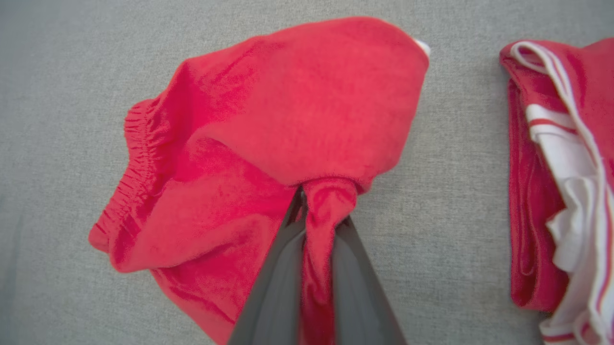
Which is closer to the camera if you compare pixel x=175, y=314 and pixel x=60, y=327? Answer in a sentence.
Answer:
Pixel x=175, y=314 and pixel x=60, y=327 differ in depth, and the closer of them is pixel x=175, y=314.
Which is closer to the camera if you compare pixel x=151, y=33 and pixel x=518, y=269? Answer in a sentence.
Answer:
Pixel x=151, y=33 and pixel x=518, y=269 differ in depth, and the closer of them is pixel x=518, y=269.
Which is closer to the camera if you compare pixel x=173, y=33 and pixel x=554, y=107? Answer in a sentence.
Answer:
Pixel x=173, y=33 and pixel x=554, y=107 differ in depth, and the closer of them is pixel x=554, y=107.
In this picture, how far from the camera is pixel x=88, y=176 in centimetres? Answer in a sentence.
Answer:
The picture puts pixel x=88, y=176 at a depth of 19.3 cm.
If you stretched a string from pixel x=518, y=269 straight to pixel x=88, y=176, how long would it be in centimetres? Answer in a sentence.
Answer:
The direct distance between pixel x=518, y=269 and pixel x=88, y=176 works out to 30.6 cm.
Length of the straight line joining pixel x=175, y=314 and pixel x=554, y=107 in centimetres? Answer in a sentence.
Answer:
Pixel x=175, y=314 and pixel x=554, y=107 sit about 25.2 cm from each other.
